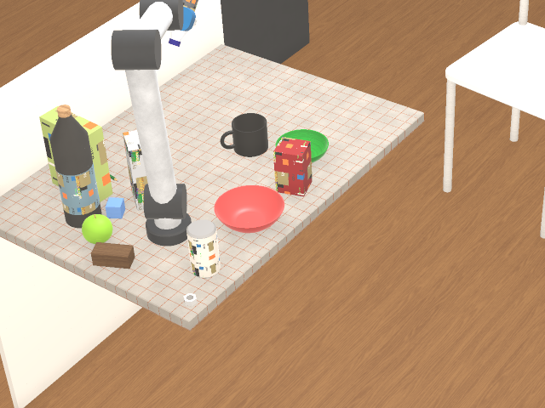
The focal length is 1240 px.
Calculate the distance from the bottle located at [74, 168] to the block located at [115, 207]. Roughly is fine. 16 centimetres
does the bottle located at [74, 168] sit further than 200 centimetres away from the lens yes
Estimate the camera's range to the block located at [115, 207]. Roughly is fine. 295 centimetres
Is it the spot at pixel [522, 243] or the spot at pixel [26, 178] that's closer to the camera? the spot at pixel [26, 178]
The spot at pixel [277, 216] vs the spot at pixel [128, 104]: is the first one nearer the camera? yes
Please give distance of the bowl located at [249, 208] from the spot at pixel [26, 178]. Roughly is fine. 59 centimetres
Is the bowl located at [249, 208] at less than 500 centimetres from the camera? yes
